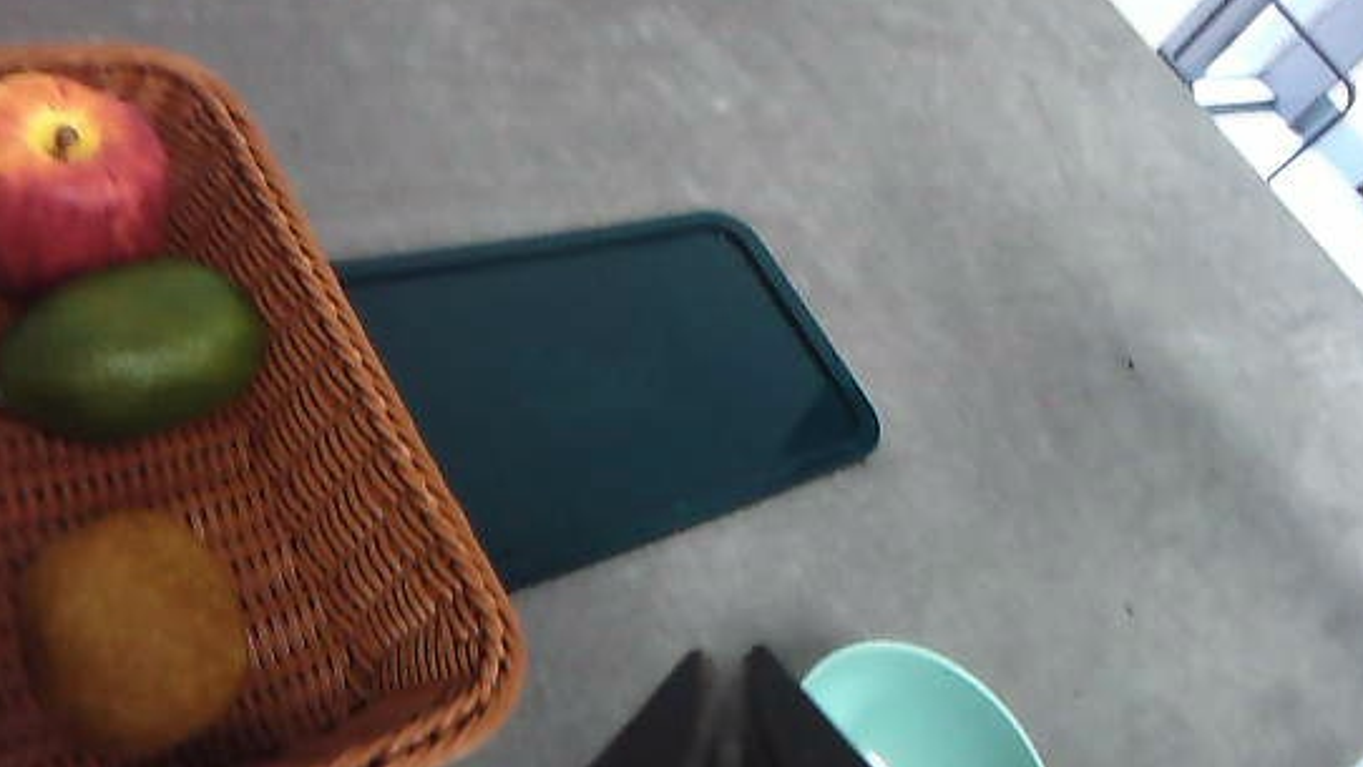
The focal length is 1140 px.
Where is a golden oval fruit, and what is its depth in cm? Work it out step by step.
Position in the image: (132, 632)
Edge pixels: (92, 524), (180, 746)
Size in pixels = √((180 − 92)² + (746 − 524)²) = 239 px
True size ≈ 6.9 cm
Depth = focal length × true size ÷ size in pixels = 1140 × 6.9 ÷ 239 = 32.9 cm
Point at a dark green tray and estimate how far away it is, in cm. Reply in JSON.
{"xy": [602, 386], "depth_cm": 51.4}
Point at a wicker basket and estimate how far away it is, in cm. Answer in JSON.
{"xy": [388, 534], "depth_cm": 37.9}
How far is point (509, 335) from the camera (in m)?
0.51
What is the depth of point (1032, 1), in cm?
99.2
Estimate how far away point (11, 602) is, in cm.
35.3
